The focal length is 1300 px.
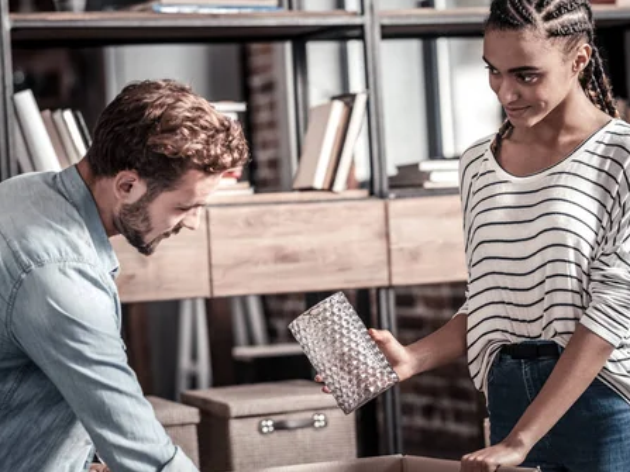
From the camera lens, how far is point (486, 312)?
198cm

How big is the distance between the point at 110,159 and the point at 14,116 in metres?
1.73

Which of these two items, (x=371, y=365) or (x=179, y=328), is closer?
(x=371, y=365)

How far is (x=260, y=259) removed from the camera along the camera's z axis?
11.1ft

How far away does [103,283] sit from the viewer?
1.52 meters

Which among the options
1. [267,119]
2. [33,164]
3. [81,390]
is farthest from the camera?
[267,119]

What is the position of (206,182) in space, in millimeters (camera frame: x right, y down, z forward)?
(-136, -67, 1625)

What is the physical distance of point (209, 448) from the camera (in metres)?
3.38

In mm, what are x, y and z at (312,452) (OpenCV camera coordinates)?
(-7, 563, 3368)

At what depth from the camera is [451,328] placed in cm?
207

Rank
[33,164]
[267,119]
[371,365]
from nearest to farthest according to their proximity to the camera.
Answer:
[371,365]
[33,164]
[267,119]

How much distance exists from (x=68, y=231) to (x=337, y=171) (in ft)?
6.55

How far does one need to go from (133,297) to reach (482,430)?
1.09 meters

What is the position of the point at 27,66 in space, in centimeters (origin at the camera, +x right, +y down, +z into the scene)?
(-174, -103, 782)

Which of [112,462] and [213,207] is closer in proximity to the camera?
[112,462]

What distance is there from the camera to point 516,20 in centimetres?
190

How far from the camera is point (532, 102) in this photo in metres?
1.90

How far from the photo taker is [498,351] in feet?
6.47

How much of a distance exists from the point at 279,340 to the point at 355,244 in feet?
8.23

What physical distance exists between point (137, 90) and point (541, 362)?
28.6 inches

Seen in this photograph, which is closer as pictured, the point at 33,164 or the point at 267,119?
the point at 33,164

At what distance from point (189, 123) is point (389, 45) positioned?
3.72 m

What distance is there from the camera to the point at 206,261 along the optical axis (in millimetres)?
3340
